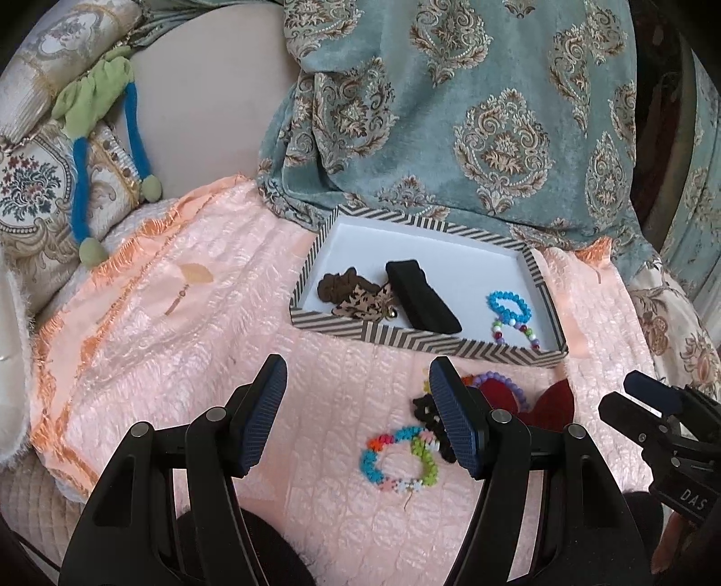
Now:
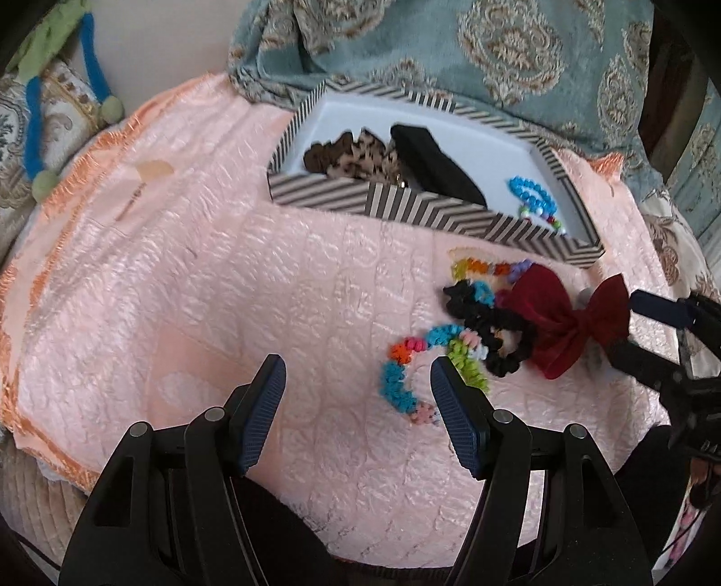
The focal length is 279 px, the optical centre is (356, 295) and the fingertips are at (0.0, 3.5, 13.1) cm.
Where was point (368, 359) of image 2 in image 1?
[353, 446]
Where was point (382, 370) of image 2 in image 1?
[362, 455]
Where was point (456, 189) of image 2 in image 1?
[432, 320]
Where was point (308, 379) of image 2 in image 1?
[311, 457]
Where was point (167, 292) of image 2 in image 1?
[214, 386]
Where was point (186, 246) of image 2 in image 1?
[229, 355]
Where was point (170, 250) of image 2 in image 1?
[216, 357]
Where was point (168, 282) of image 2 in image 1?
[215, 379]
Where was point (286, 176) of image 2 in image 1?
[303, 311]
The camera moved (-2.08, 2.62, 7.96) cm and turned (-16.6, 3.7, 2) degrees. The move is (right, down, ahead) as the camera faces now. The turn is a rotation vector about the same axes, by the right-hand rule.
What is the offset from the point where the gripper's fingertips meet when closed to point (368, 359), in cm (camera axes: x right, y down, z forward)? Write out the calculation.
Match in image 1: (353, 446)
Lens distortion: large, but it mostly cancels out here
Without the rotation = (353, 446) rotated by (16.6, -3.7, -2) degrees = (339, 354)
Parallax in x = 339 - 368 = -29 px
Pixels from centre = 339 - 356 = -17 px
Depth = (focal length × move right - pixels from centre × move ahead) / parallax = (279 × (-2.08) - (-17) × 7.96) / (-29) = (-580.32 - (-135.32)) / (-29) = -445 / (-29) = 15.3 cm
Right of the camera = (x - centre x) × depth / focal length = (368 - 356) × 15.3 / 279 = 0.7 cm
Down from the camera = (y - centre y) × depth / focal length = (359 - 295) × 15.3 / 279 = 3.5 cm
From the fingertips = (right, down, depth) - fingertips = (0.7, 3.5, 15.3) - (0.0, 3.5, 13.1) = (0.7, 0.0, 2.2) cm
Between the fingers? no
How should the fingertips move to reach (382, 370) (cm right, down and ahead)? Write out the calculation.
Match in image 1: (362, 455)
Lens distortion: large, but it mostly cancels out here
Without the rotation = (362, 455) rotated by (16.6, -3.7, -2) degrees = (348, 361)
Parallax in x = 348 - 382 = -34 px
Pixels from centre = 348 - 356 = -8 px
Depth = (focal length × move right - pixels from centre × move ahead) / parallax = (279 × (-2.08) - (-8) × 7.96) / (-34) = (-580.32 - (-63.68)) / (-34) = -516.64 / (-34) = 15.2 cm
Right of the camera = (x - centre x) × depth / focal length = (382 - 356) × 15.2 / 279 = 1.4 cm
Down from the camera = (y - centre y) × depth / focal length = (370 - 295) × 15.2 / 279 = 4.1 cm
From the fingertips = (right, down, depth) - fingertips = (1.4, 4.1, 15.2) - (0.0, 3.5, 13.1) = (1.4, 0.6, 2.1) cm
Between the fingers? no
